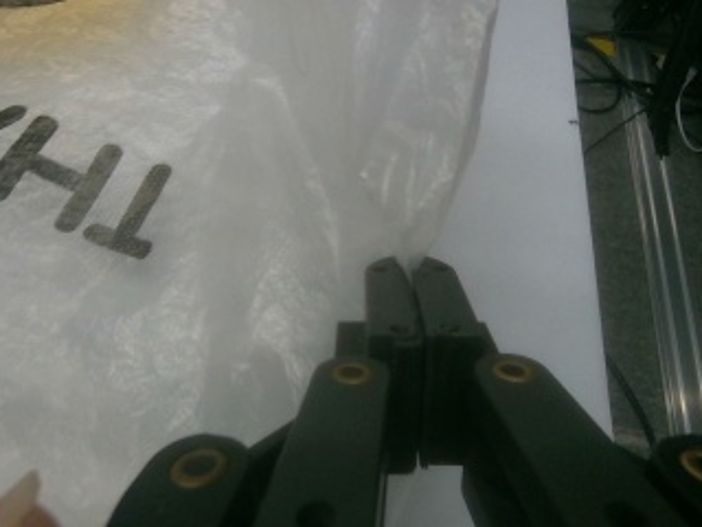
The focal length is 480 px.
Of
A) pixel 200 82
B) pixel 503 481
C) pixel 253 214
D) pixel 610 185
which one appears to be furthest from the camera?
pixel 610 185

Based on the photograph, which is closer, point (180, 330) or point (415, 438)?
point (415, 438)

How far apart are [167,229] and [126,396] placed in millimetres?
46

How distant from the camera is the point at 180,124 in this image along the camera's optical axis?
0.158m

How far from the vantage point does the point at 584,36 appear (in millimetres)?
1145

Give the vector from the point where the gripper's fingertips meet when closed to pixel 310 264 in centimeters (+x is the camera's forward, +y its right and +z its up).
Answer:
(2.1, -2.3, 0.6)

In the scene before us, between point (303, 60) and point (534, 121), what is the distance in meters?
0.087

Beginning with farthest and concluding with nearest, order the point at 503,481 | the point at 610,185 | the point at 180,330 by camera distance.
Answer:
the point at 610,185
the point at 180,330
the point at 503,481

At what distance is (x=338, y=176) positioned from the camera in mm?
149

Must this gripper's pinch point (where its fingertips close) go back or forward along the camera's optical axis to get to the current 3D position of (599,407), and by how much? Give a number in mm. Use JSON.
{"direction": "forward", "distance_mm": 23}

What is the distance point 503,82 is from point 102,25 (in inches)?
5.82

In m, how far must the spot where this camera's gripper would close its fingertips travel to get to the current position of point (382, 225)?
0.029

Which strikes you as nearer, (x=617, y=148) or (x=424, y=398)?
(x=424, y=398)

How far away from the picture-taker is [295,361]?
11.5 centimetres

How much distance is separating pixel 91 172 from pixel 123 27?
6.1cm

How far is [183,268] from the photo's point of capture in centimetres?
12.7

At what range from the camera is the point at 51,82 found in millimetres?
162

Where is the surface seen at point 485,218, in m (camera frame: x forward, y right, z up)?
(0.156, 0.044, 0.015)

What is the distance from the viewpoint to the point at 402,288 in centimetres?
9.7

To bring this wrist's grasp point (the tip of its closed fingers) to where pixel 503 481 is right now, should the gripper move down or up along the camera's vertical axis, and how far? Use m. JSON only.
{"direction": "down", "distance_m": 0.022}

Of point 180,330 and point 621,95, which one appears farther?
point 621,95

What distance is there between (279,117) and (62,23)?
0.086 m

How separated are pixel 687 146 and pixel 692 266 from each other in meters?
0.305

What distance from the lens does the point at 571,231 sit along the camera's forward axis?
6.18 inches

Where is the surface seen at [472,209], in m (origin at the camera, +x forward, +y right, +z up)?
(0.157, 0.040, 0.018)

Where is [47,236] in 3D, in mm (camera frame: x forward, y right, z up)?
(141, -89, 8)

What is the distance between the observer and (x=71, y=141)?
154 mm
